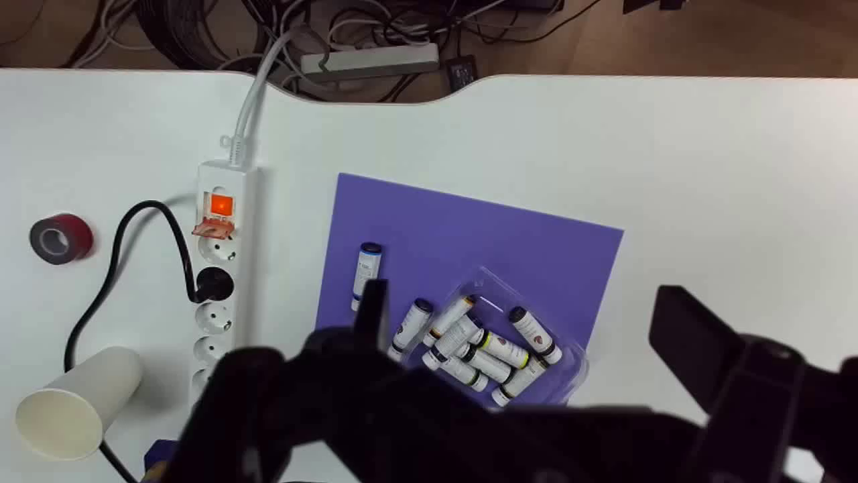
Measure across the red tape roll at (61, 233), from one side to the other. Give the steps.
Actual span: about 5.0 cm
Edge pixels: (53, 216), (68, 261)
Span in the image = sqrt((68 - 53)^2 + (261 - 216)^2) = 47 px
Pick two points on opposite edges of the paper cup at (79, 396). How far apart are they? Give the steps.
Actual span: about 7.7 cm
Edge pixels: (65, 373), (103, 435)
Span in the image = sqrt((103 - 65)^2 + (435 - 373)^2) = 73 px
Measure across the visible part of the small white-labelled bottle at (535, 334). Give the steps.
Actual span: about 8.3 cm
Edge pixels: (513, 308), (557, 361)
Span in the image = sqrt((557 - 513)^2 + (361 - 308)^2) = 69 px
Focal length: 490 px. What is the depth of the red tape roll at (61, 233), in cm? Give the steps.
Depth = focal length * actual span / span in the image = 490 * 5.0 / 47 = 52.1 cm
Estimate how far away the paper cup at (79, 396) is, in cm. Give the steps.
Depth = focal length * actual span / span in the image = 490 * 7.7 / 73 = 51.7 cm
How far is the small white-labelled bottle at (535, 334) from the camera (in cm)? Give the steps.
Depth = focal length * actual span / span in the image = 490 * 8.3 / 69 = 58.9 cm
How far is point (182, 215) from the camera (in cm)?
54.2
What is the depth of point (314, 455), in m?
0.646
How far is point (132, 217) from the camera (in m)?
0.512
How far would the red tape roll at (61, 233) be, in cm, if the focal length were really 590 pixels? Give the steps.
Depth = focal length * actual span / span in the image = 590 * 5.0 / 47 = 62.8 cm
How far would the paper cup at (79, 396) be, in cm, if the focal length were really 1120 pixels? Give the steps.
Depth = focal length * actual span / span in the image = 1120 * 7.7 / 73 = 118.1 cm
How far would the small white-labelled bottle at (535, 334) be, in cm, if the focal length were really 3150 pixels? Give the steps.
Depth = focal length * actual span / span in the image = 3150 * 8.3 / 69 = 378.9 cm
